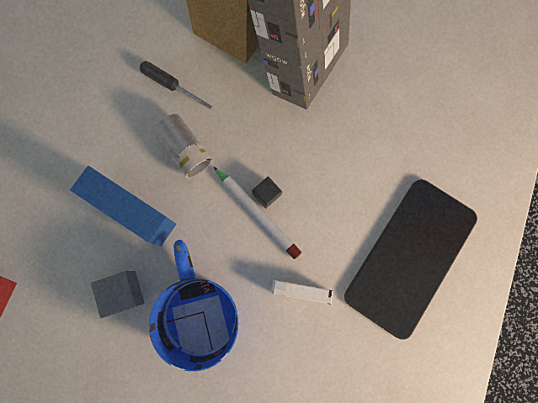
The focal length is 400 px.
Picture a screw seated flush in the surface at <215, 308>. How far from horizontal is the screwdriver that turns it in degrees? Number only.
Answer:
90
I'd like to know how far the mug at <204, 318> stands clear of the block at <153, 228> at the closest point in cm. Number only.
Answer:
1.7
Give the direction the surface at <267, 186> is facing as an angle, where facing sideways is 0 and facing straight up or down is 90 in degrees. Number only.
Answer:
89
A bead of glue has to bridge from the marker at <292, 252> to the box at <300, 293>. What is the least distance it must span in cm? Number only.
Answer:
2.4
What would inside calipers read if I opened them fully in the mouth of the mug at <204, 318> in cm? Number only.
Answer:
7.5
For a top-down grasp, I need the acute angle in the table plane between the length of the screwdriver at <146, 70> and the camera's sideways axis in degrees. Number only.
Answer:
32
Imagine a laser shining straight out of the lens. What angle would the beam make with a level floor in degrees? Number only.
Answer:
79
